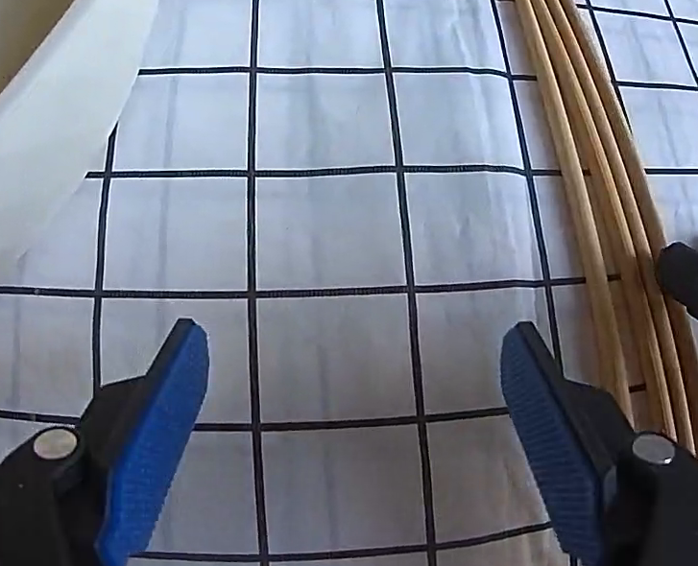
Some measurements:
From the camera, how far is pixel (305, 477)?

I'd estimate 162 mm.

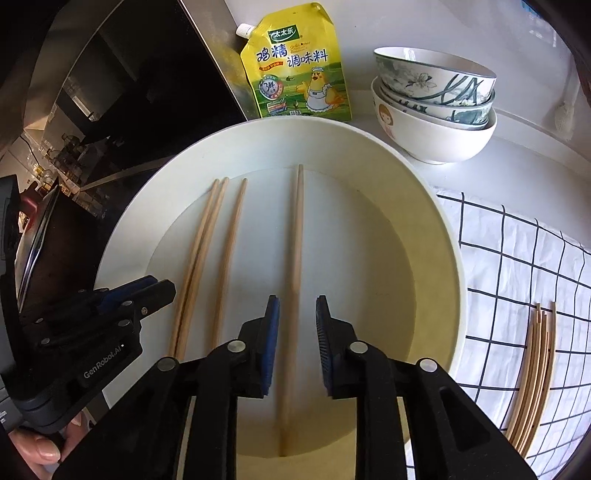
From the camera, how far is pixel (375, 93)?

I'd estimate 167 mm.

